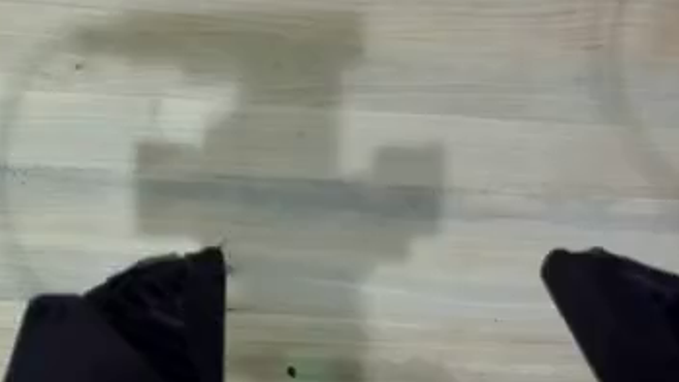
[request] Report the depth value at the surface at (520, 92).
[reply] 18.6 inches
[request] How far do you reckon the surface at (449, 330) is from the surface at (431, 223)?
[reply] 3.0 inches
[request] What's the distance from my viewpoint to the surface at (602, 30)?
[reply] 18.8 inches
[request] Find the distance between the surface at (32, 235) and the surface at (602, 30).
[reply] 15.1 inches
